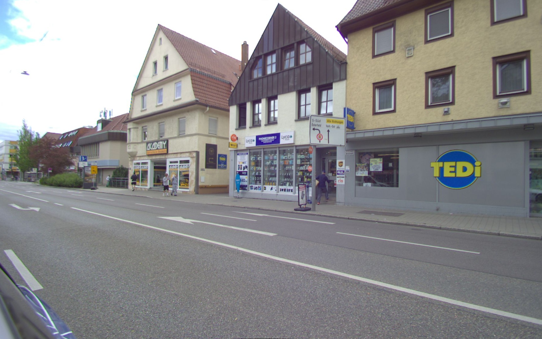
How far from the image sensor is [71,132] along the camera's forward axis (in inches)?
3106

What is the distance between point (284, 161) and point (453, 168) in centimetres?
857

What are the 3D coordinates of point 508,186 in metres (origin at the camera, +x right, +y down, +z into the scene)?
(8.59, 0.61, 9.99)

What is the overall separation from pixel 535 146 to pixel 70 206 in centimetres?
1933

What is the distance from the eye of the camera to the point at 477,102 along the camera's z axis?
1065 cm

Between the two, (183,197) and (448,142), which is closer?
(448,142)

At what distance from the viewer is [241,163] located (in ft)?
63.1

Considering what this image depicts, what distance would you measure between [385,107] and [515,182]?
564cm

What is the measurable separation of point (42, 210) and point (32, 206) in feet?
8.93

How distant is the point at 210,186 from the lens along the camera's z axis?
23220 mm

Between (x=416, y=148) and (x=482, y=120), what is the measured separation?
2.58 m

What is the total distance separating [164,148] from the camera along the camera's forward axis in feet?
83.6

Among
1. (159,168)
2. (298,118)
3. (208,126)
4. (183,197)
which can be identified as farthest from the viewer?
(159,168)

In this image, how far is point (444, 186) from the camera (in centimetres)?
1128

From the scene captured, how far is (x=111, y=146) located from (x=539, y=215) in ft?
154

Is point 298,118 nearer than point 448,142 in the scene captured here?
No

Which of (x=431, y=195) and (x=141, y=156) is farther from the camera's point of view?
(x=141, y=156)

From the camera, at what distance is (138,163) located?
2932cm

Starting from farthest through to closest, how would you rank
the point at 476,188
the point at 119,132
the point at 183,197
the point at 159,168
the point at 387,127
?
the point at 119,132
the point at 159,168
the point at 183,197
the point at 387,127
the point at 476,188

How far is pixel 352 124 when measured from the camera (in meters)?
13.7

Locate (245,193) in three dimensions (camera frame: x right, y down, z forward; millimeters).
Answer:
(-1400, 1578, 18699)

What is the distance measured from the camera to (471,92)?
1079 centimetres

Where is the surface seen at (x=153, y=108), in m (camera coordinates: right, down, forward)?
(-11.09, -5.73, 27.48)
